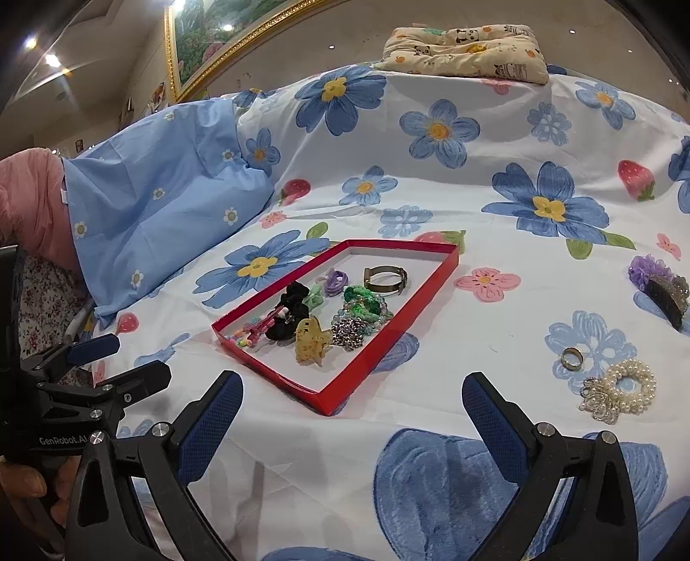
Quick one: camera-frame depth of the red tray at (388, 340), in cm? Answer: 23.6 centimetres
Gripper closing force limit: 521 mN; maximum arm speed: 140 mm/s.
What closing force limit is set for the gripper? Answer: The gripper's closing force limit is set to 521 mN.
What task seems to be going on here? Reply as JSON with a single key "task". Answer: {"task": "sorting jewelry and hair accessories into a box"}
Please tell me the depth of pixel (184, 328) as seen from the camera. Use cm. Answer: 34.8 centimetres
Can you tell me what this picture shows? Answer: Black grippers reach over a white cloth printed with blue flowers, where a red-rimmed box holds hair clips and jewelry and a few more accessories lie to the right.
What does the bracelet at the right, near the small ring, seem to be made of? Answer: Pearl-like beads
